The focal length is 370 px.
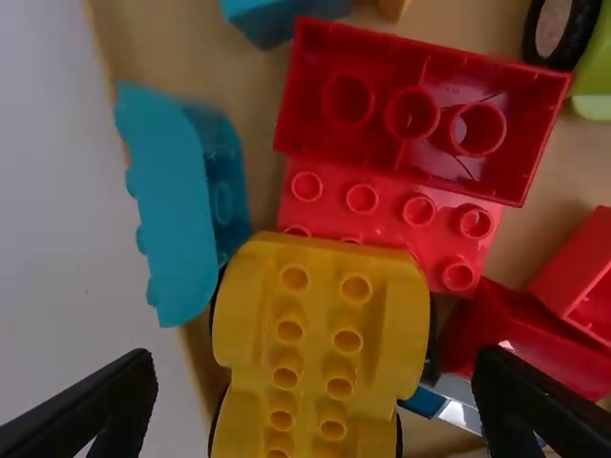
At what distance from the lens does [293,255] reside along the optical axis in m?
0.096

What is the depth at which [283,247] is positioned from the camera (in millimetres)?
96

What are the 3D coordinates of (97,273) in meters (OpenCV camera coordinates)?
(-0.088, 0.017, 0.151)

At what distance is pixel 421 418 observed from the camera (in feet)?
0.460

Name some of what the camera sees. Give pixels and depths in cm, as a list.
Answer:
- red block [344,222]: 10.6 cm

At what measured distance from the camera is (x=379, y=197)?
10.3cm

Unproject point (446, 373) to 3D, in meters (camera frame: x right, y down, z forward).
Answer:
(0.041, 0.044, 0.116)

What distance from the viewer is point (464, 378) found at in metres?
0.112

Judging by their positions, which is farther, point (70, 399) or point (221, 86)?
point (221, 86)

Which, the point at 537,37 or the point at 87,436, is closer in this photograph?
the point at 87,436

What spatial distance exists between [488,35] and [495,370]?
0.090 metres

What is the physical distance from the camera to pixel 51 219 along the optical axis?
0.148 meters

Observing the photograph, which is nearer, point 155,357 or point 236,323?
point 236,323

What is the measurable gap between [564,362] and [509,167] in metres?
0.054

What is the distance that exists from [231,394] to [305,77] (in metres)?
0.090

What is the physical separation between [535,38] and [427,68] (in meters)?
0.033

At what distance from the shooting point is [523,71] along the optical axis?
0.273 feet

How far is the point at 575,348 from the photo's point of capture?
0.097 metres
